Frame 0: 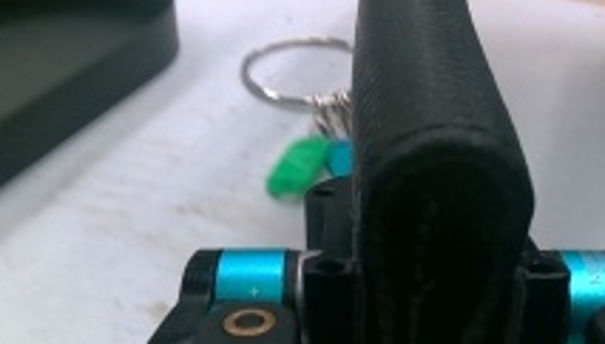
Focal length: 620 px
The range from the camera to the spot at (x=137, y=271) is 23.5 cm.
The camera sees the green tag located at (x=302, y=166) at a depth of 28.2 cm.
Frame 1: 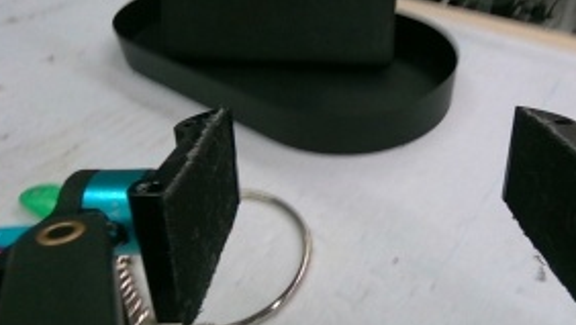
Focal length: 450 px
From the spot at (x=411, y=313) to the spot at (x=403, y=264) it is 2.5 cm.
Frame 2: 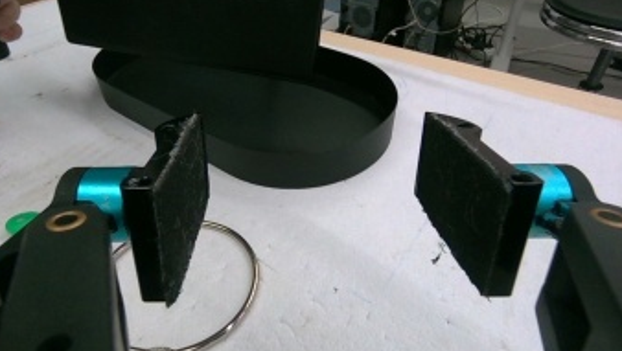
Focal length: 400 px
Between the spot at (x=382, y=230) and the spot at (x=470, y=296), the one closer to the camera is the spot at (x=470, y=296).
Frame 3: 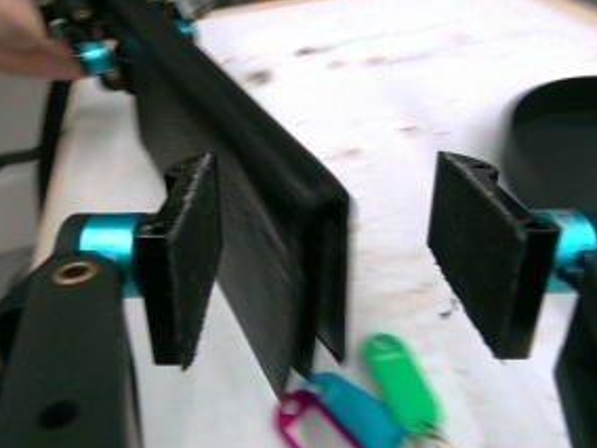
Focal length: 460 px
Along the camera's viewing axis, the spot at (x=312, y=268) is 12.6 cm out.
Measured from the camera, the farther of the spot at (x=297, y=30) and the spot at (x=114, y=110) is the spot at (x=297, y=30).
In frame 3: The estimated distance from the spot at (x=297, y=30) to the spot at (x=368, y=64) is 11.4 cm.
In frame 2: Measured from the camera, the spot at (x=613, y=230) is 6.7 cm away.
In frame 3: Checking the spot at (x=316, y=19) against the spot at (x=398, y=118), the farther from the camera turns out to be the spot at (x=316, y=19).
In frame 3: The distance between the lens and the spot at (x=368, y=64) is 42.5 cm.
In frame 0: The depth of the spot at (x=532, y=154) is 30.3 cm.
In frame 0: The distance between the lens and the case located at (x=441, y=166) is 6.8 cm.
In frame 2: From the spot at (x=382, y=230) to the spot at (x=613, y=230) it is 17.5 cm.
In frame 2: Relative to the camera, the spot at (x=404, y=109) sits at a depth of 34.1 cm.
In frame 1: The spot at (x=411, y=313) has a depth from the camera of 18.3 cm.
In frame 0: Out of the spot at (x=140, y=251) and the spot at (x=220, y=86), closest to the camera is the spot at (x=140, y=251).
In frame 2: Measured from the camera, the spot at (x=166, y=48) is 28.0 cm away.
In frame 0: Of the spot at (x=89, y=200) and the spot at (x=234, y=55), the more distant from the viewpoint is the spot at (x=234, y=55).
